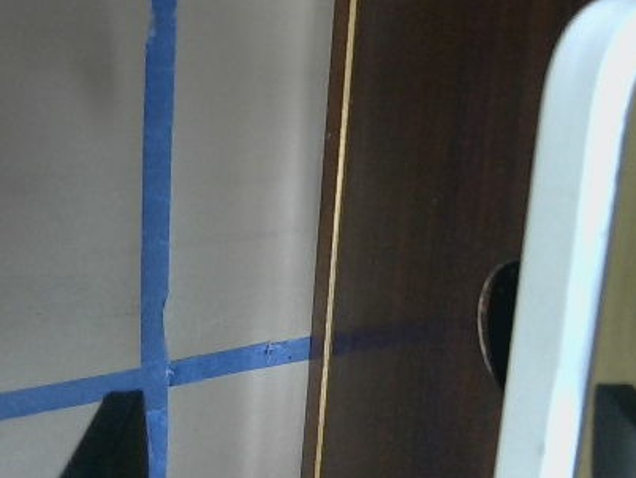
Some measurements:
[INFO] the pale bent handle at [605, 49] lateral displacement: Right 3.6 centimetres.
